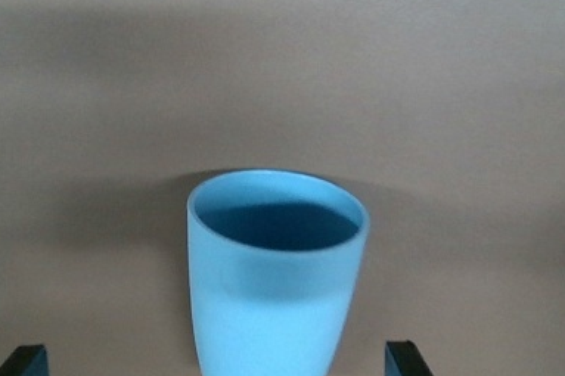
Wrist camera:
the cup near x=275, y=307 side relative to gripper (left/right): right
